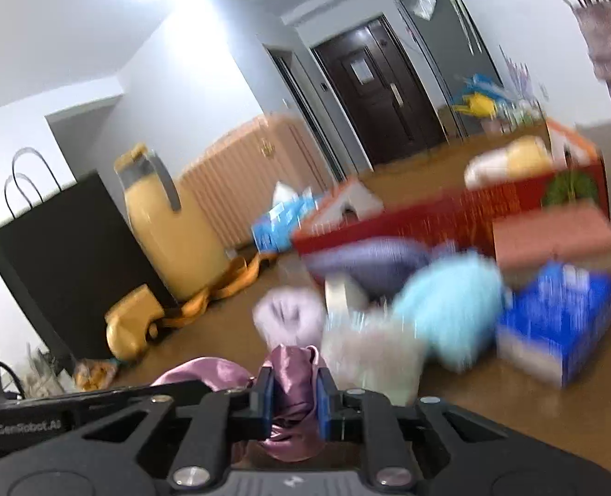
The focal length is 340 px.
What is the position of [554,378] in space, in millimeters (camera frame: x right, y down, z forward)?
(135, 64, 138)

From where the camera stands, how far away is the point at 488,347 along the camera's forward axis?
190 millimetres

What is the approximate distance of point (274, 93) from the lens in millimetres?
3135

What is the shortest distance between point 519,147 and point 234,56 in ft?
9.783

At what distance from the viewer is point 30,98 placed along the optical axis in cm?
221.6

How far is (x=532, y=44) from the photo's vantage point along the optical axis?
122.8 cm

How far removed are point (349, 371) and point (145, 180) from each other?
573 mm

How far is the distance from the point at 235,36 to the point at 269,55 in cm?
57.0

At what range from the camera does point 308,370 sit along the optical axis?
0.438 feet

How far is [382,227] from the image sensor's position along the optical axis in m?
0.325

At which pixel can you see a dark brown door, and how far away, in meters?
(380, 90), 4.400 meters

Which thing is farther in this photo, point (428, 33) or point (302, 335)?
point (428, 33)

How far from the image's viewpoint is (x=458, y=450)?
0.057 m

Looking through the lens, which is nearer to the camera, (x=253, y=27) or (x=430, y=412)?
(x=430, y=412)

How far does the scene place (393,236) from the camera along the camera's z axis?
325 millimetres

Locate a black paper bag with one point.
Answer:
(71, 256)

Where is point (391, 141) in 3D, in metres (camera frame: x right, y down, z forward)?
(1.225, -1.547, 4.668)

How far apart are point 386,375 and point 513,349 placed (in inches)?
3.04

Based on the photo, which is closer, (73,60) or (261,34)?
(73,60)
